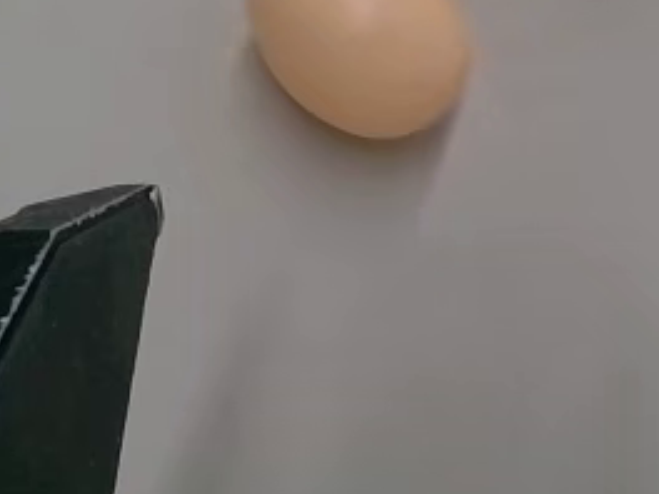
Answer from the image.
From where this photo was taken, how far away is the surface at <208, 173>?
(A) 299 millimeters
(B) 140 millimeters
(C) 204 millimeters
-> C
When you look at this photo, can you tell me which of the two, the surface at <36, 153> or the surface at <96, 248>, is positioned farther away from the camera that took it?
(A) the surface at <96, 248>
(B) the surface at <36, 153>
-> B
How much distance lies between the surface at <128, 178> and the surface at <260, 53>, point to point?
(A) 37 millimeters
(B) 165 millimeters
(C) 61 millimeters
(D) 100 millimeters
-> A
